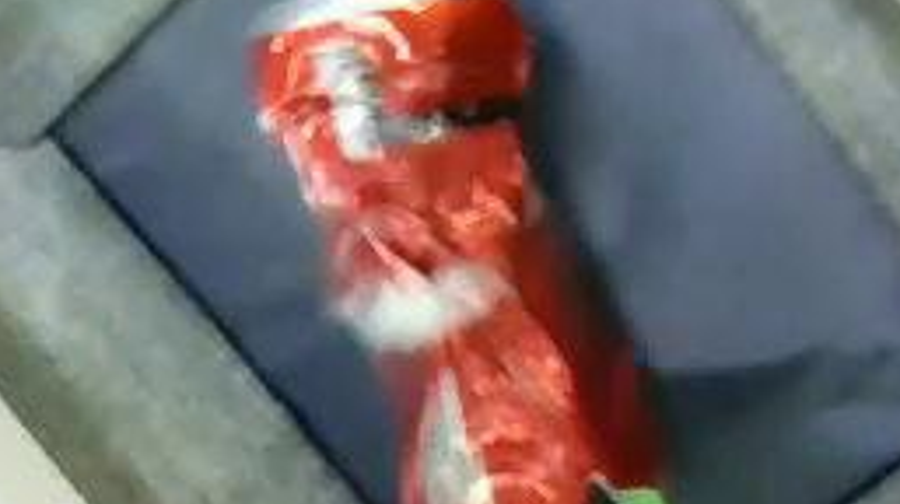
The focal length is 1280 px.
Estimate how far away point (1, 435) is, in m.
0.30
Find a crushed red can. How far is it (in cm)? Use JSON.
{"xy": [393, 78], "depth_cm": 28.2}
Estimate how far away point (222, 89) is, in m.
0.34
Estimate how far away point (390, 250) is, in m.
0.29
